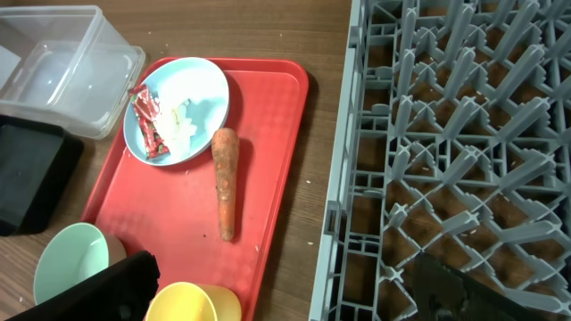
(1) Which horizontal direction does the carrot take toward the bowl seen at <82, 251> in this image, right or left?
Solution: left
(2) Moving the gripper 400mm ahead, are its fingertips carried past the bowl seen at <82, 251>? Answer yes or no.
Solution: yes
